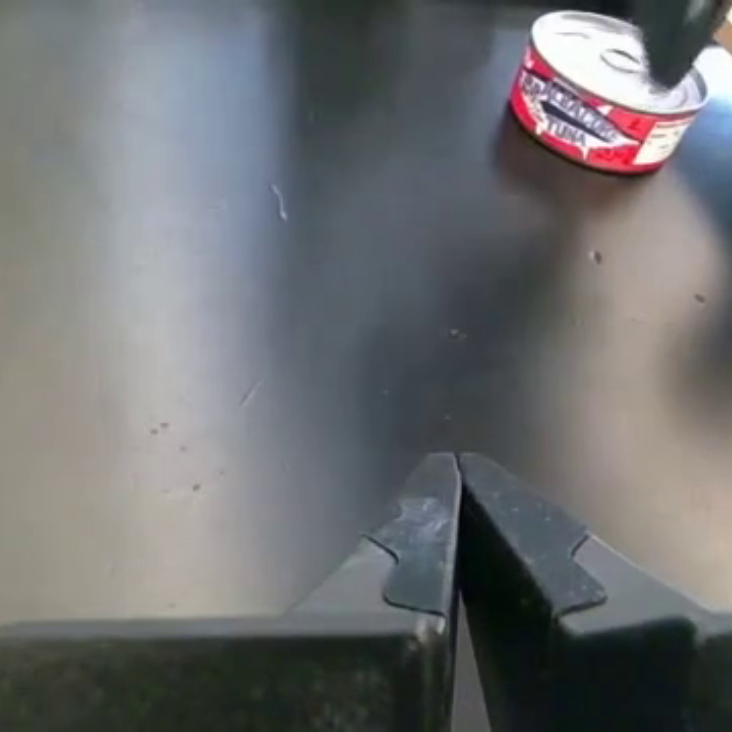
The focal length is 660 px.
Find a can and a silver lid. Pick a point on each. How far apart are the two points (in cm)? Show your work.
Can: at (594, 110), depth ≈ 28.6 cm
Silver lid: at (584, 41), depth ≈ 30.9 cm
Difference in the image plane ≈ 4.2 cm
Depth difference = 30.9 − 28.6 = 2.3 cm
Distance = √(difference in the image plane² + depth difference²) = √(4.2² + 2.3²) = 4.8 cm
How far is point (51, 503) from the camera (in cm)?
15.6
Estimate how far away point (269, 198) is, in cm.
24.2
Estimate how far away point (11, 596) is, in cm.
14.1
